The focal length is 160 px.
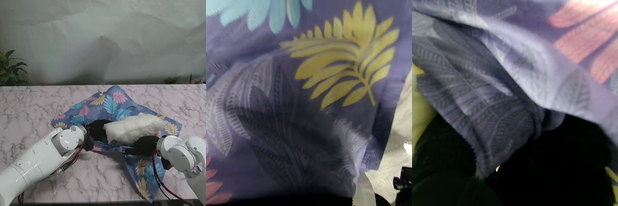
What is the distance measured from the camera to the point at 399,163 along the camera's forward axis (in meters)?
0.44

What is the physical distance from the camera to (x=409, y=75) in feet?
0.66

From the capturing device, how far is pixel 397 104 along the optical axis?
23.3 centimetres

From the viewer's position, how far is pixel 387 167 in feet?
1.46

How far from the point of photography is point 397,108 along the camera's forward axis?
0.793ft
